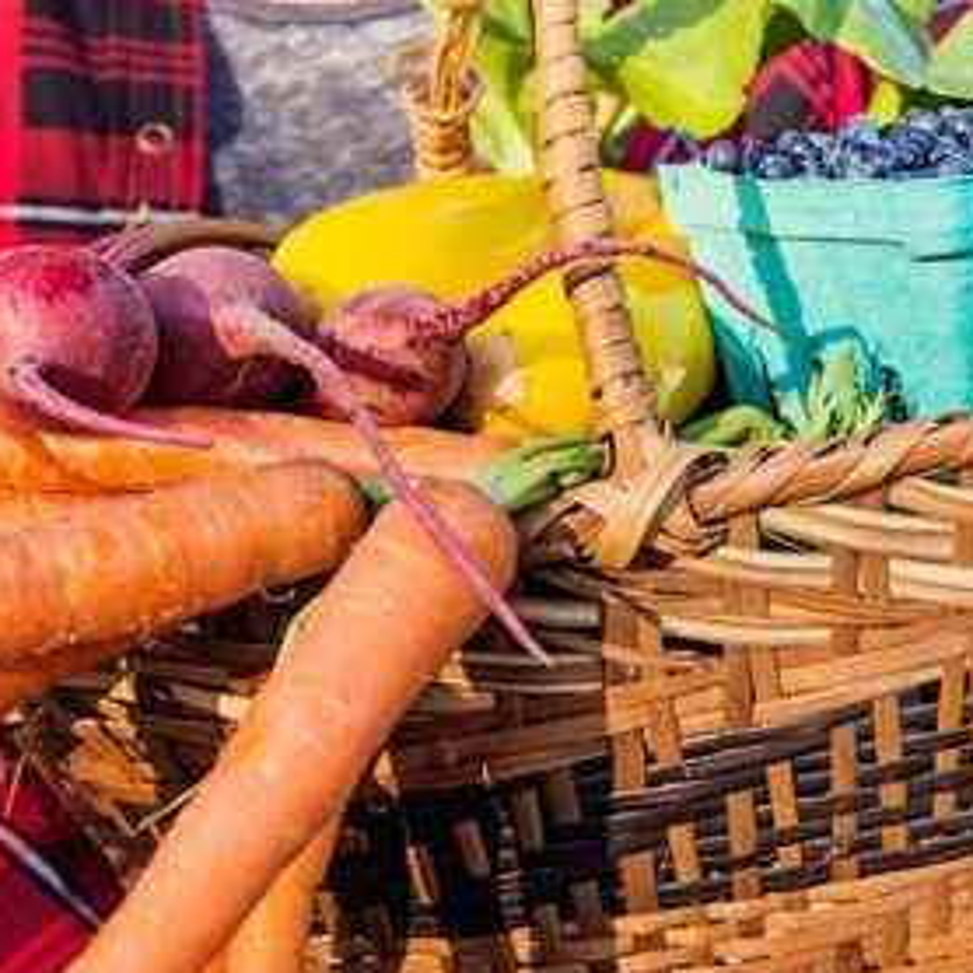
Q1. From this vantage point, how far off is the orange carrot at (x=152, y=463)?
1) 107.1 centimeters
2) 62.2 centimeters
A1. 2) 62.2 centimeters

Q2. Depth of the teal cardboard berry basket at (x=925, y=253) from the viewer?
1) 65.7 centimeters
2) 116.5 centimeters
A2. 1) 65.7 centimeters

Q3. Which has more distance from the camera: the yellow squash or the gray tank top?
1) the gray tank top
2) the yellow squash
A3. 1) the gray tank top

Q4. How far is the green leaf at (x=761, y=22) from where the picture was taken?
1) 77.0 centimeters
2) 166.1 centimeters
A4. 1) 77.0 centimeters

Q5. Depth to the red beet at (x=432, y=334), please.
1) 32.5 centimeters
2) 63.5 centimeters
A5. 2) 63.5 centimeters

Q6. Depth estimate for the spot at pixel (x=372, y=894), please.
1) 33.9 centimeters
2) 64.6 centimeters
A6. 2) 64.6 centimeters

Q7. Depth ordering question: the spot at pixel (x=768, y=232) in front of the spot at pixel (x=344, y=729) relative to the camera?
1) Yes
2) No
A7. 2) No

